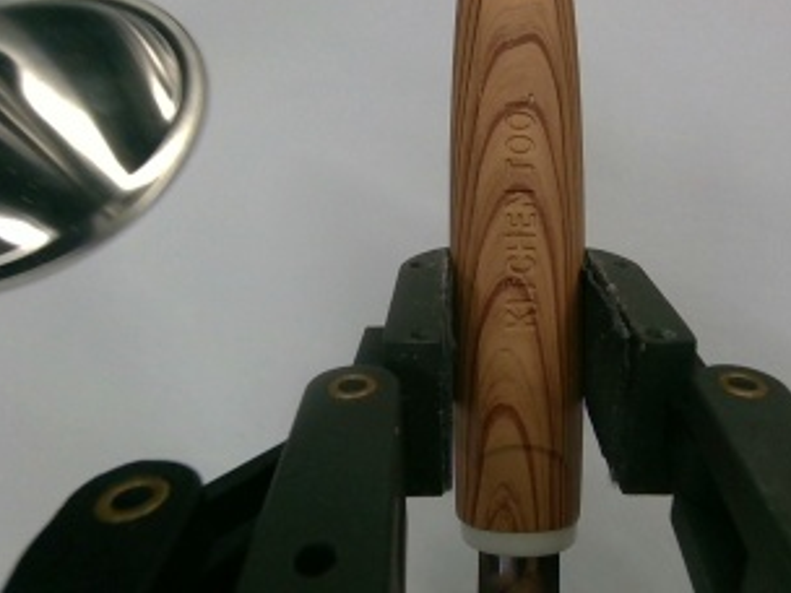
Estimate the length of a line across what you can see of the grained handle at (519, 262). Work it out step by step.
Physical size ≈ 2.2 cm
Opposite edges: (454, 262), (581, 262)
Size in pixels = 581 − 454 = 127 px
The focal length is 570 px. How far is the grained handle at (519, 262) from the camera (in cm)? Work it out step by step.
Distance = focal length × physical size ÷ size in pixels = 570 × 2.2 ÷ 127 = 9.9 cm
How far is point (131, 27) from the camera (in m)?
0.23
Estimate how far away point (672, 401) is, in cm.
7.8
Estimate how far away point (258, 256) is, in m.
0.18
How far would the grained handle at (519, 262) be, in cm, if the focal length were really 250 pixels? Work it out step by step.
Distance = focal length × physical size ÷ size in pixels = 250 × 2.2 ÷ 127 = 4.3 cm
